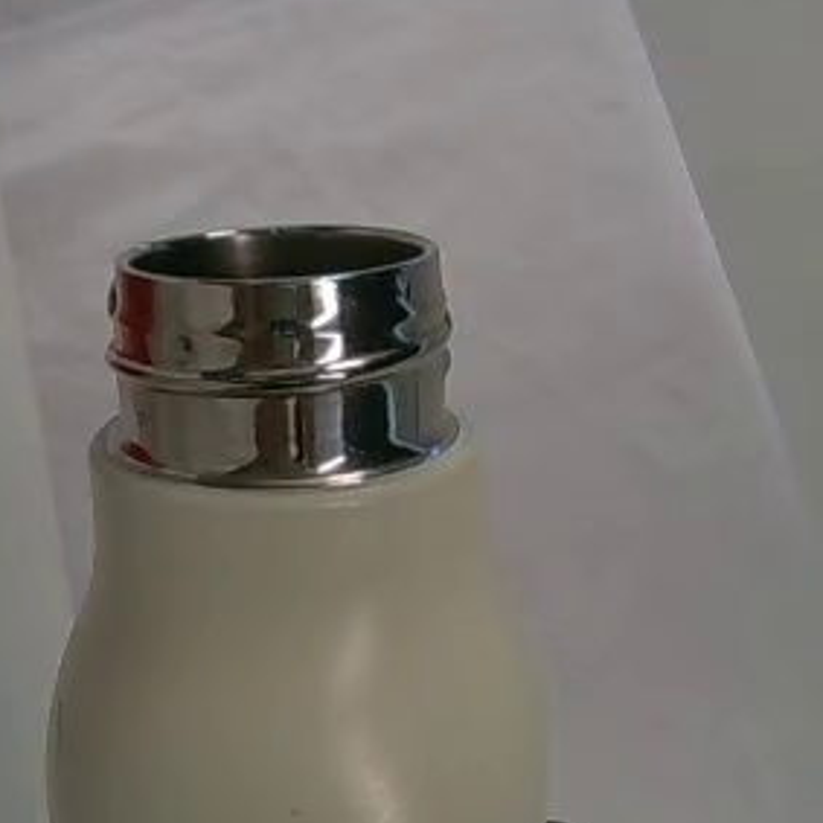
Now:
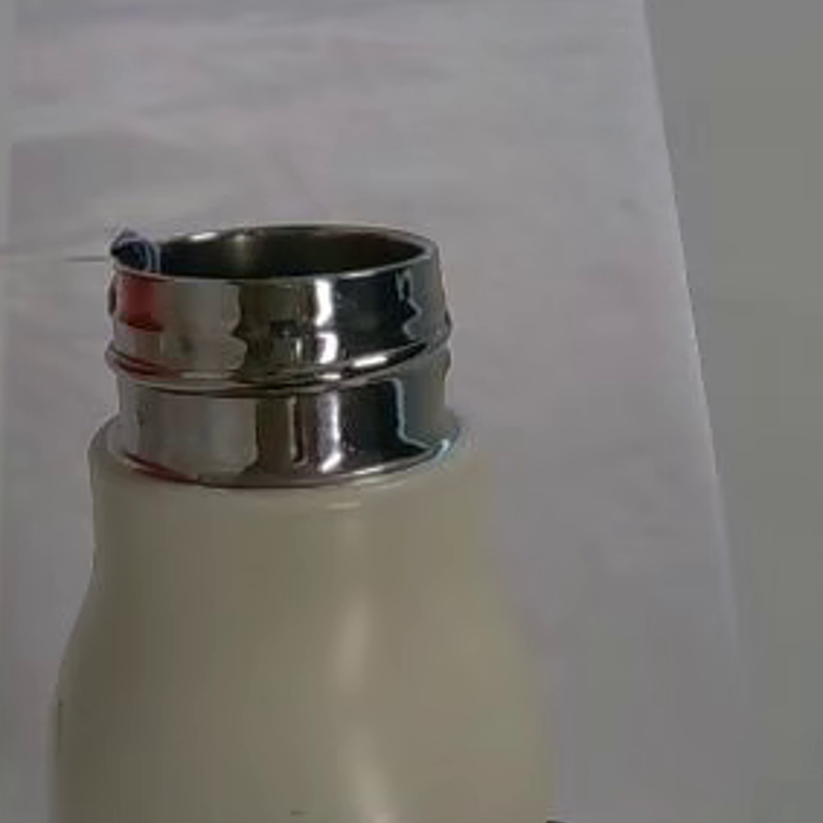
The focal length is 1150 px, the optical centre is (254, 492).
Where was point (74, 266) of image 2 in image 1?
[84, 285]
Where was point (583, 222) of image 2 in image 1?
[568, 134]
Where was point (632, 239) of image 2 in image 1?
[621, 140]
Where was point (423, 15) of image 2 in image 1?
out of view
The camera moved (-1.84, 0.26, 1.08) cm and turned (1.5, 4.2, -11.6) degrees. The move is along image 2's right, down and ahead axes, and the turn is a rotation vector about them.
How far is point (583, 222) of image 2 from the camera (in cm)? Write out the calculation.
Same point in image 1: (568, 134)
Lens distortion: small
Without the rotation = (568, 134) rotated by (-1.5, -4.2, 11.6) degrees = (538, 233)
Parallax in x = 538 - 583 = -45 px
Pixels from centre = 538 - 254 = 284 px
Depth = (focal length * move right - pixels from centre * move ahead) / parallax = (1150 * (-1.84) - 284 * 1.08) / (-45) = (-2116 - 306.72) / (-45) = -2422.72 / (-45) = 53.8 cm
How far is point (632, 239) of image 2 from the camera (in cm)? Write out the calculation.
Same point in image 1: (621, 140)
Lens distortion: small
Without the rotation = (621, 140) rotated by (-1.5, -4.2, 11.6) degrees = (586, 250)
Parallax in x = 586 - 632 = -46 px
Pixels from centre = 586 - 254 = 332 px
Depth = (focal length * move right - pixels from centre * move ahead) / parallax = (1150 * (-1.84) - 332 * 1.08) / (-46) = (-2116 - 358.56) / (-46) = -2474.56 / (-46) = 53.8 cm
